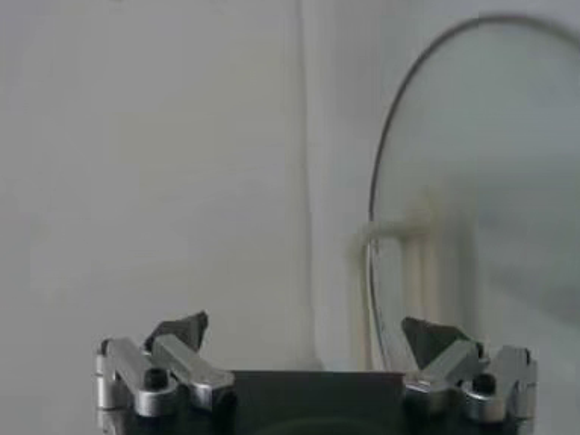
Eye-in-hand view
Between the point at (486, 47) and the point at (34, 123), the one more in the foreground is the point at (486, 47).
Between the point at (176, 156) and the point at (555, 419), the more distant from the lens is the point at (176, 156).
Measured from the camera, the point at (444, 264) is 32.4 cm away.
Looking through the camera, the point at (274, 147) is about 62.5 cm away.
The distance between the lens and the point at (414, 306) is 37.3 cm.
